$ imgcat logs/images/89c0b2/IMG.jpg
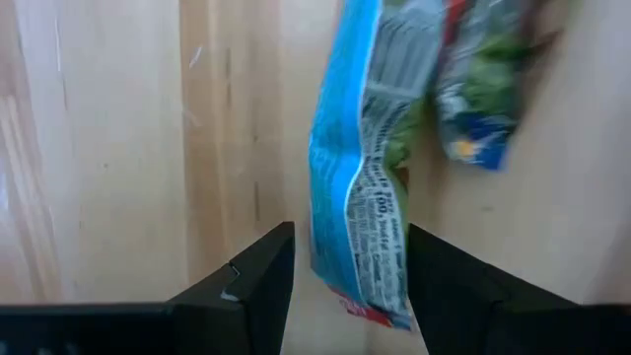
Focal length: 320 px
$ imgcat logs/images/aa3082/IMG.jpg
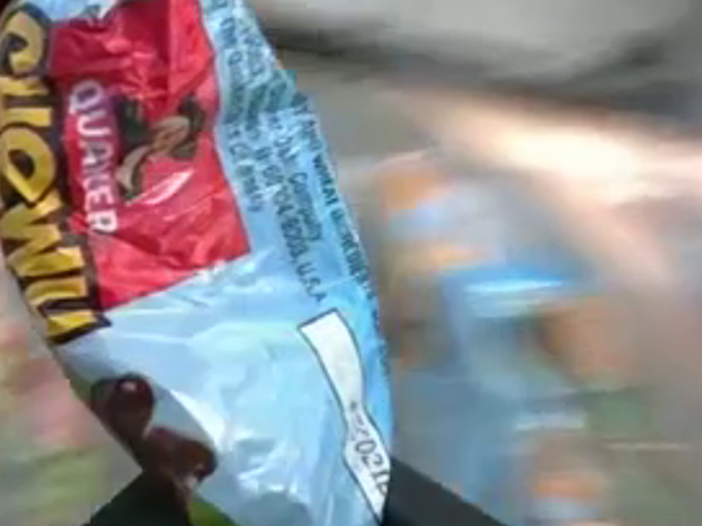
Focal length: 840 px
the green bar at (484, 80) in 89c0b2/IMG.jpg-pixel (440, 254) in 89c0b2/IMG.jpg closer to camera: Pixel (440, 254) in 89c0b2/IMG.jpg
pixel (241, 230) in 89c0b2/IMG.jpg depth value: 5 in
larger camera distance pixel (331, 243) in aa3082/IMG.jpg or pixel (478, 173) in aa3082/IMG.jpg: Pixel (478, 173) in aa3082/IMG.jpg
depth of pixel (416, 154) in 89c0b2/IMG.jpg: 5 in
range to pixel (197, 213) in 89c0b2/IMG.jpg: 5 in
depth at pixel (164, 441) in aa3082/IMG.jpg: 3 in
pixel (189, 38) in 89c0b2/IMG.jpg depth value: 4 in
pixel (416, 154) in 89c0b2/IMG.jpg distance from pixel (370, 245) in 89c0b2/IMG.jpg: 2 in
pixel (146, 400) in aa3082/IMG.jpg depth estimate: 3 in
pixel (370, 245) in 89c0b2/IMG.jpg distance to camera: 3 in
